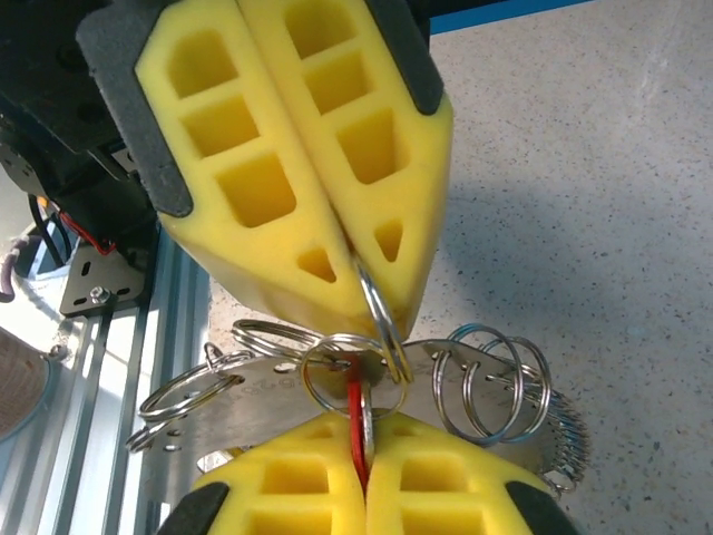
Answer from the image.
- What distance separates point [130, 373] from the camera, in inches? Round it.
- 12 in.
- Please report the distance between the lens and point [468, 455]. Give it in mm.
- 71 mm.
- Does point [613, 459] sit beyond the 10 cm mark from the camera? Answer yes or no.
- Yes.
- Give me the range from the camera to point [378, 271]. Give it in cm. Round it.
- 7 cm.
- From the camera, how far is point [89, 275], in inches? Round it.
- 14 in.
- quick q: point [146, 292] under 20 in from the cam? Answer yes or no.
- Yes.
